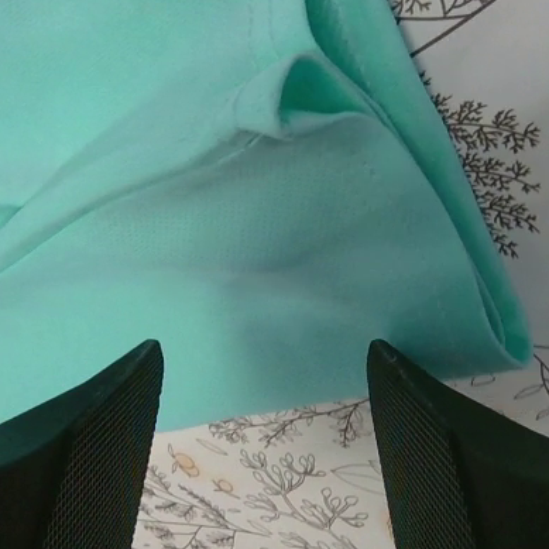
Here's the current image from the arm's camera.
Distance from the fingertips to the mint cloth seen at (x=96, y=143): 8 centimeters.
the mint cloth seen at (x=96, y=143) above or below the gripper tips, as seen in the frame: Above.
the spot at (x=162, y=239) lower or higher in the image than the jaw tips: Higher.
